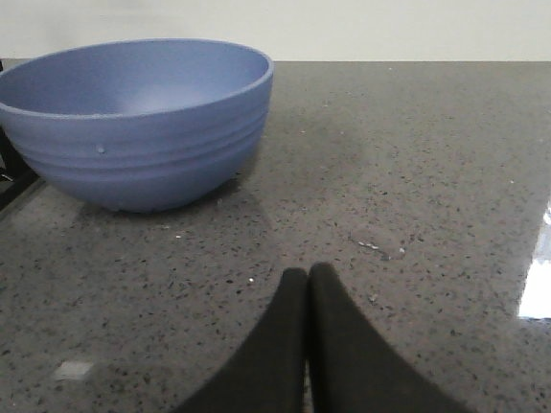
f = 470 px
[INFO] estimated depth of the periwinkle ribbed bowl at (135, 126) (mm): 203
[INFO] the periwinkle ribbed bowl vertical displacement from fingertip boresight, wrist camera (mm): 19 up
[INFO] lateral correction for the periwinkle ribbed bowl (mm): 75 to the left
